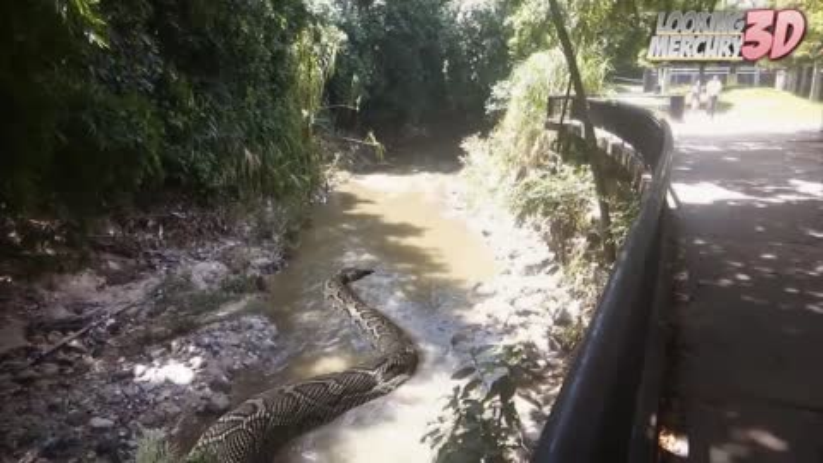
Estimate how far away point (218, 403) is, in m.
6.363
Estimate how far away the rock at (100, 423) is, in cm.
564.5
